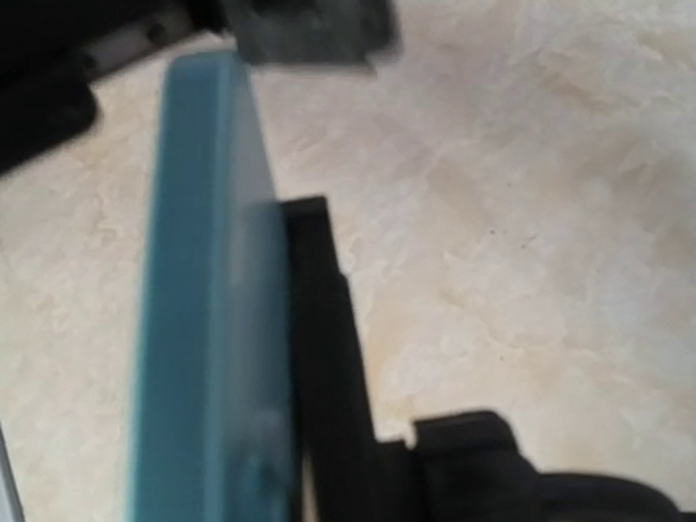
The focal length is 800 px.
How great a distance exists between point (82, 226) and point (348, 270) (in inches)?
9.06

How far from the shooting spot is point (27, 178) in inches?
24.50

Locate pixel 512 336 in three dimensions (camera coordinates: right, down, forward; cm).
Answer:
(7.1, 3.3, 34.6)

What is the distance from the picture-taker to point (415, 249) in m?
0.398

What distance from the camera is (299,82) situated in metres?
0.524

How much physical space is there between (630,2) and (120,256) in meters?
0.345

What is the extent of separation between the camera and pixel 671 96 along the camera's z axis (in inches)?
14.95

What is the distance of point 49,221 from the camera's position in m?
0.570

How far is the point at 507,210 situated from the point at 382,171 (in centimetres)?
8.3

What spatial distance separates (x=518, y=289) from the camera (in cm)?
35.9

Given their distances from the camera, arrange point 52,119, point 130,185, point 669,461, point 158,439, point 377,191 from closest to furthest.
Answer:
point 158,439
point 52,119
point 669,461
point 377,191
point 130,185

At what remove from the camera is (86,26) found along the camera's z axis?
0.180 metres

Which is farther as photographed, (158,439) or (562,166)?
(562,166)

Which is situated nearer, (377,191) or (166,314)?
(166,314)

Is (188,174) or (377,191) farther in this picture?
(377,191)

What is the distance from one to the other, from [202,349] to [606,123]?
365 mm

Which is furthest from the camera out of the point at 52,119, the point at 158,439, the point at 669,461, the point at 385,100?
the point at 385,100

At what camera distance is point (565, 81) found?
16.44 inches

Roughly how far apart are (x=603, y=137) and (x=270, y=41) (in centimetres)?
25.4

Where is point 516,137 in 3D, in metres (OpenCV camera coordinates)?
(0.087, -0.063, 0.410)

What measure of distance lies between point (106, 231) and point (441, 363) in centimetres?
27.6

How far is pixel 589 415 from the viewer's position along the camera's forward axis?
0.310 metres

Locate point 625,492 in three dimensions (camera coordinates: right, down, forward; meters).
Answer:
(0.036, 0.030, 0.101)
